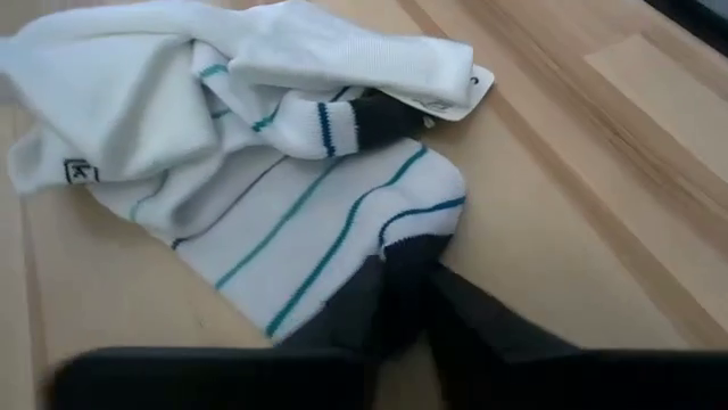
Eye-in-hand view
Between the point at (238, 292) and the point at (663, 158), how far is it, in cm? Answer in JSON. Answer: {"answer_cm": 13.6}
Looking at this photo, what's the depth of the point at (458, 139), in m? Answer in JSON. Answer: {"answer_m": 0.118}
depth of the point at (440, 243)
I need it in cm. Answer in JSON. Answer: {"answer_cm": 10.0}
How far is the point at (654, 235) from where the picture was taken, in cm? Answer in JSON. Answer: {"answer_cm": 10.5}
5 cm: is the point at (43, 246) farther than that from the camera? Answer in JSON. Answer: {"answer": true}
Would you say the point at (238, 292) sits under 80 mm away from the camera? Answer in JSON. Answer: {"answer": false}
